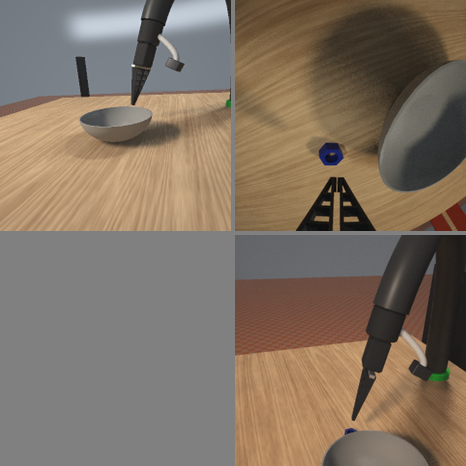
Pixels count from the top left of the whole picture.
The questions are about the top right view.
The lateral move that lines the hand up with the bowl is 6 inches right.
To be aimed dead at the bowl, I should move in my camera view up.
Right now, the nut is 2 inches from the gripper tips.
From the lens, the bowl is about 8 inches away.
